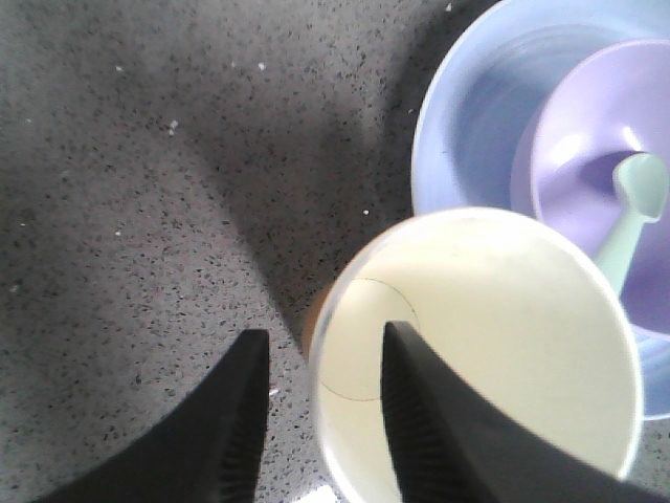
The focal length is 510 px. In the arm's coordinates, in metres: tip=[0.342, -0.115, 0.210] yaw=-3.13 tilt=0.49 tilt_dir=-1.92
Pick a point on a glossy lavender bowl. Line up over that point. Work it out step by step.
Glossy lavender bowl: at (605, 112)
Going straight down, the gripper lands at: (315, 350)
Offset right in the picture: about 0.178 m
Offset up in the picture: about 0.106 m
Picture right, in the arm's axes = (cos(yaw), sin(yaw)) = (cos(-3.13), sin(-3.13)) = (-1.000, -0.012)
Picture up, in the arm's axes = (-sin(yaw), cos(yaw)) = (0.012, -1.000)
Move = offset right * picture right + offset up * picture up = 0.178 * (-1.000, -0.012) + 0.106 * (0.012, -1.000) = (-0.177, -0.108) m
Target = tip + move = (0.342, -0.115) + (-0.177, -0.108) = (0.165, -0.223) m
Distance to move = sqrt((-0.177)^2 + (-0.108)^2) = 0.207 m
Already lined up (within 0.02 m)? 0.207 >= 0.02, so no
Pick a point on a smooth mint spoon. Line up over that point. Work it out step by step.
Smooth mint spoon: at (641, 177)
Going straight down, the gripper lands at: (315, 350)
Offset right in the picture: about 0.196 m
Offset up in the picture: about 0.072 m
Picture right, in the arm's axes = (cos(yaw), sin(yaw)) = (cos(-3.13), sin(-3.13)) = (-1.000, -0.012)
Picture up, in the arm's axes = (-sin(yaw), cos(yaw)) = (0.012, -1.000)
Move = offset right * picture right + offset up * picture up = 0.196 * (-1.000, -0.012) + 0.072 * (0.012, -1.000) = (-0.195, -0.074) m
Target = tip + move = (0.342, -0.115) + (-0.195, -0.074) = (0.147, -0.189) m
Distance to move = sqrt((-0.195)^2 + (-0.074)^2) = 0.209 m
Already lined up (within 0.02 m)? 0.209 >= 0.02, so no
